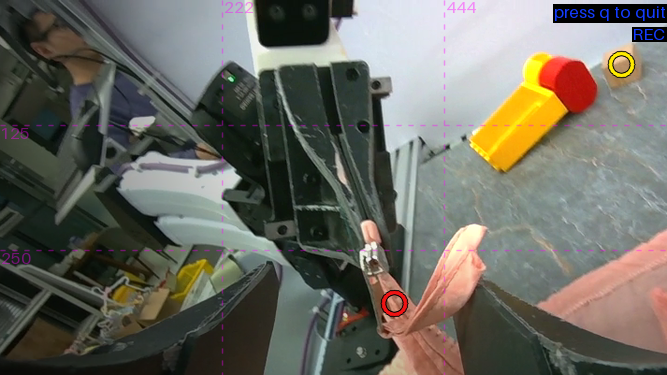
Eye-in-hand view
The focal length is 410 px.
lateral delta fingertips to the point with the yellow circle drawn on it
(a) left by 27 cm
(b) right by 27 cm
(b)
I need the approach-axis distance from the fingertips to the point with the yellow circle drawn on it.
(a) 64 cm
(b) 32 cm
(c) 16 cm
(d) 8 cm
(b)
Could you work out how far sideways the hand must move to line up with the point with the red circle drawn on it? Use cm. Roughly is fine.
right by 1 cm
